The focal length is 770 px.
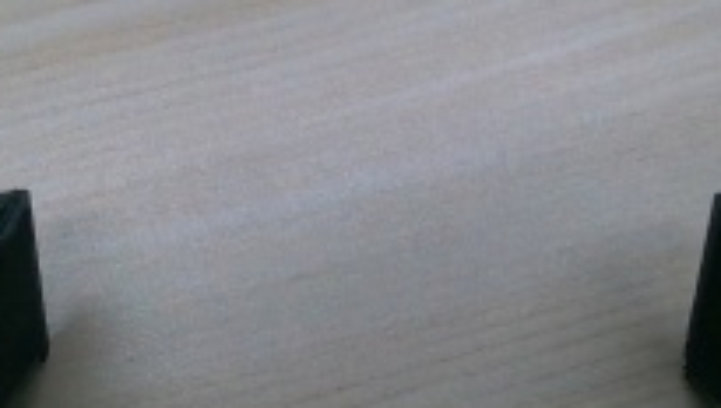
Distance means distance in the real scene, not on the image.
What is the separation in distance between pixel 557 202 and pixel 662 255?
0.016m

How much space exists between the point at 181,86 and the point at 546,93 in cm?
5.8

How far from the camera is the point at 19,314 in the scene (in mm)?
81

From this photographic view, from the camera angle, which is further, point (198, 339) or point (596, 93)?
point (596, 93)

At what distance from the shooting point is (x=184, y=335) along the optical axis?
103mm

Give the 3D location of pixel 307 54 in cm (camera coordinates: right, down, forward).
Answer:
(-0.9, -2.4, 12.4)

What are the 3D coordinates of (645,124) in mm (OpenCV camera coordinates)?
(44, -12, 122)

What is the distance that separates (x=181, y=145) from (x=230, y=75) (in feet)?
0.049

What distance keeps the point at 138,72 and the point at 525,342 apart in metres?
0.072

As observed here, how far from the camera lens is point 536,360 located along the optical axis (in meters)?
0.105

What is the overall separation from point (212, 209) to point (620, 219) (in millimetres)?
60

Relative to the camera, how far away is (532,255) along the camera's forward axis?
0.366 feet

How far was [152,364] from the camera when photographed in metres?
0.101

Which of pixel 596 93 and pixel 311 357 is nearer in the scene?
pixel 311 357

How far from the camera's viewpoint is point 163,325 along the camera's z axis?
0.339 feet

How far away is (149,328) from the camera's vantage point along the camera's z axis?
4.06 inches

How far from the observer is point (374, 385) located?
0.102 metres

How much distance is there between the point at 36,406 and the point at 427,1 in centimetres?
8.8

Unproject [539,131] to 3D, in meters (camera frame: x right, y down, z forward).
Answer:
(0.027, -0.011, 0.120)

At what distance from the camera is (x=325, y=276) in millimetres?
108
